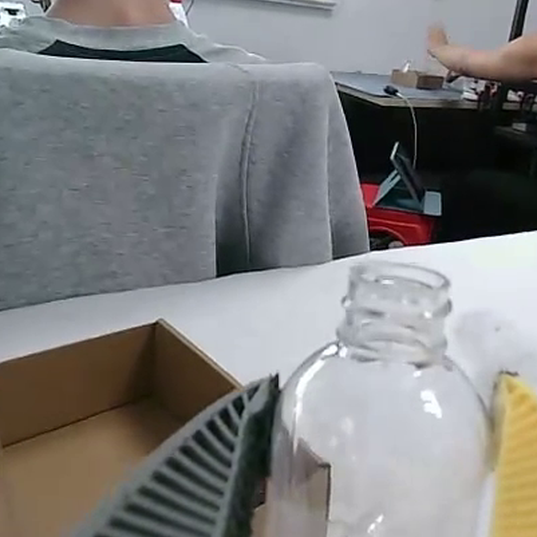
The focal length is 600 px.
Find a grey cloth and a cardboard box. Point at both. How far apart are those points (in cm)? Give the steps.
Grey cloth: pixel (75, 177), depth ≈ 42.8 cm
Cardboard box: pixel (418, 79), depth ≈ 236.8 cm
Difference across the image ≈ 81.4 cm
Depth difference = 236.8 − 42.8 = 194.0 cm
Distance = √(difference across the image² + depth difference²) = √(81.4² + 194.0²) = 210.4 cm
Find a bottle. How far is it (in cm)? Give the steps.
Location: (379, 410)
Opposite edges: (275, 421), (489, 432)
Size in pixels = √((489 − 275)² + (432 − 421)²) = 214 px
Actual size ≈ 4.0 cm
Depth = focal length × actual size / size in pixels = 600 × 4.0 / 214 = 11.2 cm
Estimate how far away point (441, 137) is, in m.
2.23
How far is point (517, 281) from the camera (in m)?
0.59
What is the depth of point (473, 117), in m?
2.25
